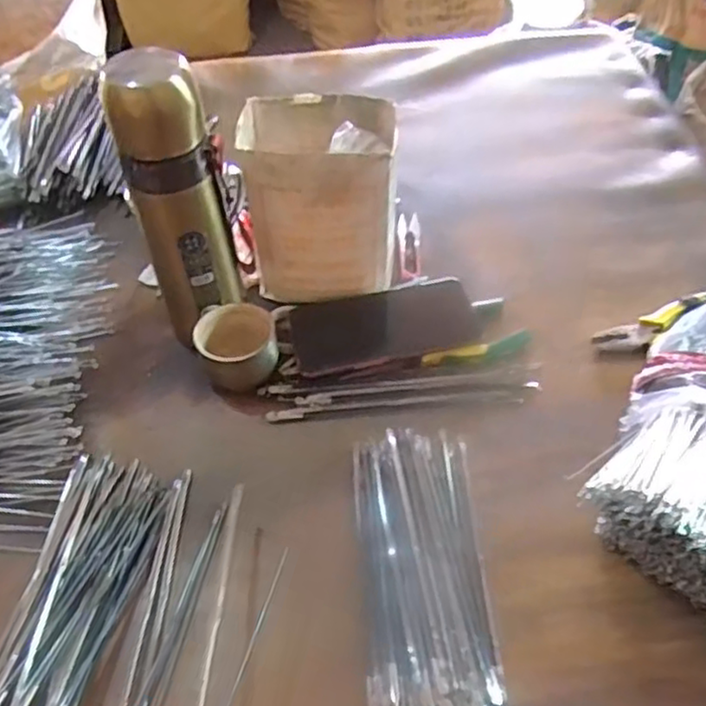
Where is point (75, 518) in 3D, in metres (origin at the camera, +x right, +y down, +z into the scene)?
(-0.191, 0.114, 0.472)

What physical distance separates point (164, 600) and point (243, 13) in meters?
2.240

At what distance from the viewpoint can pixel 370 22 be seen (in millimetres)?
2175

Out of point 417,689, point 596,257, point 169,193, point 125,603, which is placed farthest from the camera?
point 596,257

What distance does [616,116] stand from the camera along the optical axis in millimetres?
790

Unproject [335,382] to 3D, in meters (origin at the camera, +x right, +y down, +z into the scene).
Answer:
(-0.014, 0.024, 0.555)

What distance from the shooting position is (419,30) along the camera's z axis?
2.038 metres

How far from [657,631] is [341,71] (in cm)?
75.2

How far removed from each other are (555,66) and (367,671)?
0.774 meters

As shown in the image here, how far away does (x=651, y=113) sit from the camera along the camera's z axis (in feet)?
2.664

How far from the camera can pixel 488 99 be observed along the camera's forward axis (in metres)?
0.857

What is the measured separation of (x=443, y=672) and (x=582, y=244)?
16.55 inches

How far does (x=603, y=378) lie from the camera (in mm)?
548

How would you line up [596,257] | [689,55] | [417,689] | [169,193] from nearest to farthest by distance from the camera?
1. [417,689]
2. [169,193]
3. [596,257]
4. [689,55]

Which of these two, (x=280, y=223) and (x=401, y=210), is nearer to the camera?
(x=280, y=223)

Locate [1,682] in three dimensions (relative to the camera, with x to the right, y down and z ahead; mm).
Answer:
(-198, 186, 386)

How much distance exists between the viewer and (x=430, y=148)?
78.9 cm

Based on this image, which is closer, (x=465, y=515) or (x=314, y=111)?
(x=465, y=515)

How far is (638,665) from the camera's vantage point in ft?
1.363

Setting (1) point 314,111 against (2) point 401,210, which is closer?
(1) point 314,111

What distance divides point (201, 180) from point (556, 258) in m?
0.336

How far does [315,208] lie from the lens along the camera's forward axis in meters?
0.534

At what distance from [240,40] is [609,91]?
177.0 centimetres
